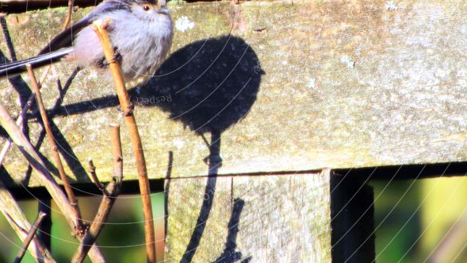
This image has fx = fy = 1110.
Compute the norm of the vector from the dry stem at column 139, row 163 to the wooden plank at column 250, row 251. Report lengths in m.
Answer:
0.076 m
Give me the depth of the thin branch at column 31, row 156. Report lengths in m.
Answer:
0.629 m
